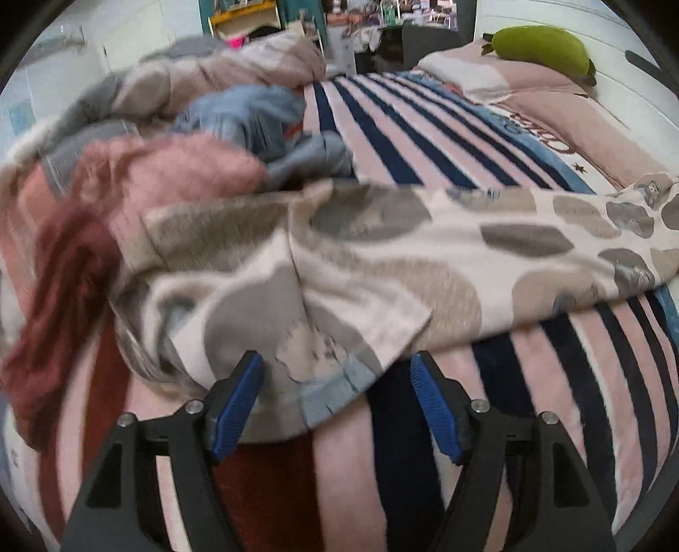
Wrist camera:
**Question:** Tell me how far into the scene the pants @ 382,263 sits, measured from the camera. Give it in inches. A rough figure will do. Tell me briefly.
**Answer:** About 7 inches from the camera.

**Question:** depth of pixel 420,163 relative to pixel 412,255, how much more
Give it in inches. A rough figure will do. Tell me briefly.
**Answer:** Depth difference is 5 inches.

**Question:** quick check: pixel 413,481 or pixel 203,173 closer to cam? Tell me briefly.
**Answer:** Pixel 413,481, it seems.

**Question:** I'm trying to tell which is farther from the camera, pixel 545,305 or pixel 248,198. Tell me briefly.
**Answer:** Pixel 248,198, by depth.

